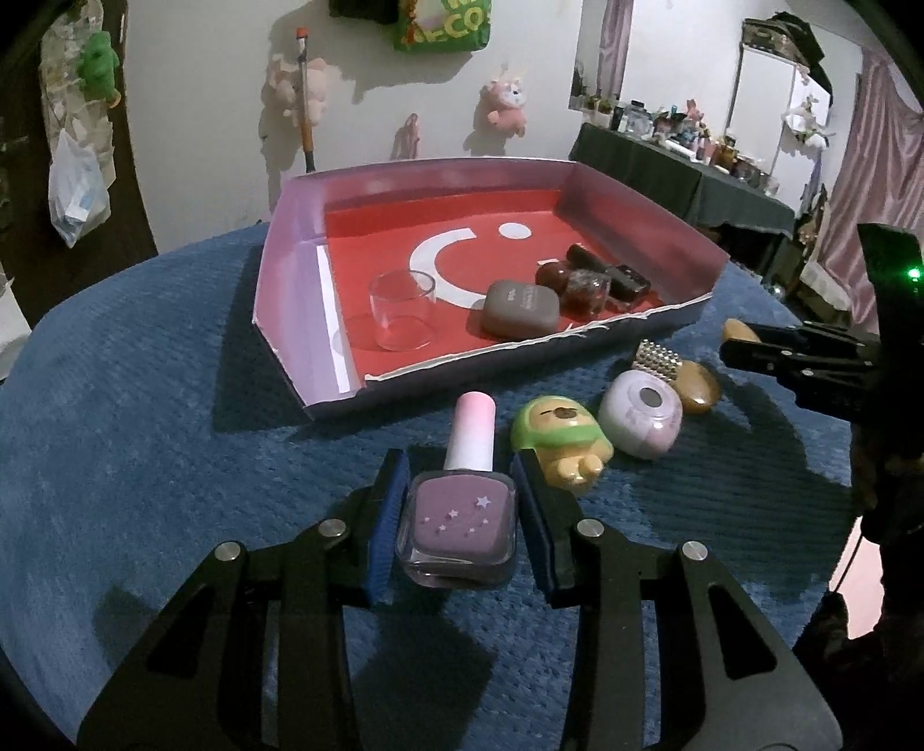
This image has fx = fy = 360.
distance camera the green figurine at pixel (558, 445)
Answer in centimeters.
13.6 centimeters
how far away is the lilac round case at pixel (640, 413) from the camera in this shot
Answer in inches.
6.3 inches
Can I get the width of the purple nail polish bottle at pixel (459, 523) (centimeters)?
3.2 centimeters
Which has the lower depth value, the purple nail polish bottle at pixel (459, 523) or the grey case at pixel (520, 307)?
the purple nail polish bottle
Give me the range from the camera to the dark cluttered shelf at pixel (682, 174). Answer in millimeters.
902 millimeters
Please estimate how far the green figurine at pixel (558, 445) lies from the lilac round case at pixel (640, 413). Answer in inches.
2.2 inches
